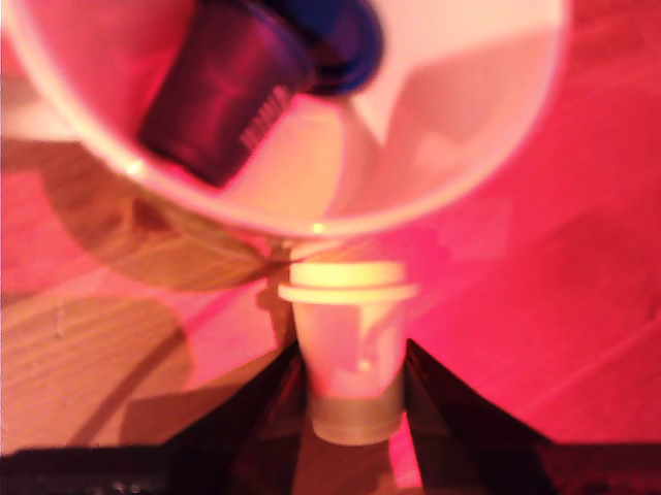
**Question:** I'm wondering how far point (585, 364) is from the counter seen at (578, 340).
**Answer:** 0.8 cm

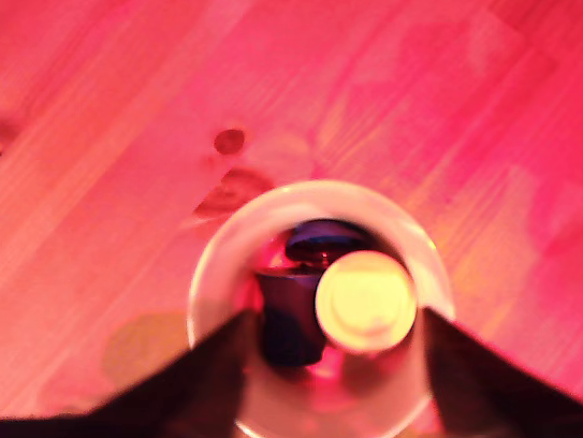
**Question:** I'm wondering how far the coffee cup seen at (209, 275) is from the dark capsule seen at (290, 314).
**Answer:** 4.7 cm

